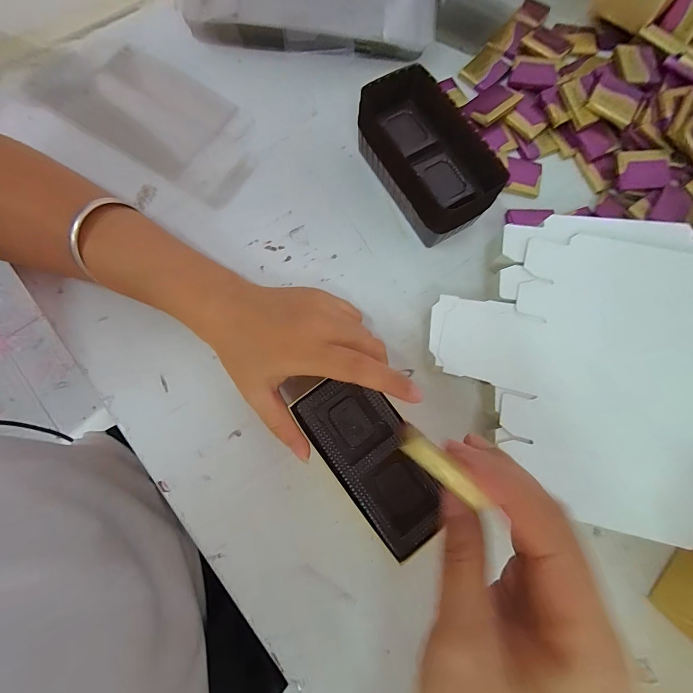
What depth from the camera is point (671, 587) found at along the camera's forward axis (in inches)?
8.62

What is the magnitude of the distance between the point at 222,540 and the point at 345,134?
0.324m

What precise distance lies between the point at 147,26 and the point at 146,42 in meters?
0.017

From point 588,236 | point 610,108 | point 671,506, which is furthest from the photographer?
point 610,108

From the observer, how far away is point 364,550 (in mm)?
227

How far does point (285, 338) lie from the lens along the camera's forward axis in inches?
7.87

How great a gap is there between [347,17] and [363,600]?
434 millimetres

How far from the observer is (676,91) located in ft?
0.908

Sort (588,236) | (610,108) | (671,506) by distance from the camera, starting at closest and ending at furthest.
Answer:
(671,506) < (588,236) < (610,108)

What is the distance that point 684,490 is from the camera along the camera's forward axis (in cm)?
21.4

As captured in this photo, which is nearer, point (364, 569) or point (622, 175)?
point (364, 569)

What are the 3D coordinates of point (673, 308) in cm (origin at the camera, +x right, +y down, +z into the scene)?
(22.8, -2.6, 23.8)

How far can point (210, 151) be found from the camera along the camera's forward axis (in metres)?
0.282

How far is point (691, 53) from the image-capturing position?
0.948 ft

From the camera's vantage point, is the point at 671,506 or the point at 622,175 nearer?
the point at 671,506

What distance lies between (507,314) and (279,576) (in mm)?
236

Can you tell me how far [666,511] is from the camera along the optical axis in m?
0.210

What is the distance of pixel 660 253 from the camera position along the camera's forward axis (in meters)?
0.241

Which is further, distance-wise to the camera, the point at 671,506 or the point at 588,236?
the point at 588,236

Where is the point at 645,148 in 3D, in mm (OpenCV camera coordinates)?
(246, -163, 280)

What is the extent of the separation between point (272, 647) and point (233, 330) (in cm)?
20.0

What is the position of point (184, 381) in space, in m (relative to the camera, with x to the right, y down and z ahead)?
(-0.117, 0.025, 0.246)
